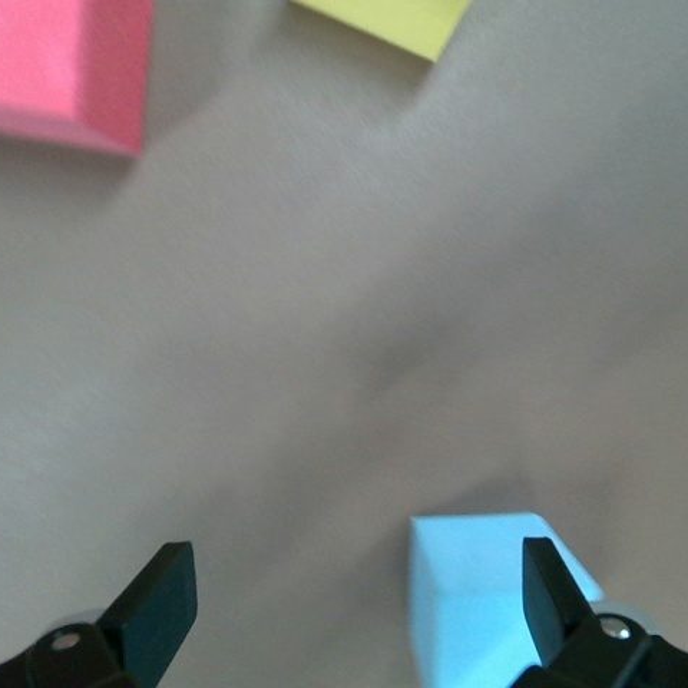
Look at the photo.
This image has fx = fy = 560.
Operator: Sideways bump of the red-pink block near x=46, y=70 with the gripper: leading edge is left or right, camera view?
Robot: Left
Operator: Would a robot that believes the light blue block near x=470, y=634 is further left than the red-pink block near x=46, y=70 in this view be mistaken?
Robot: Yes
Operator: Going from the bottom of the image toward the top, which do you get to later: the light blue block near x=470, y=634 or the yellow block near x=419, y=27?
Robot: The yellow block
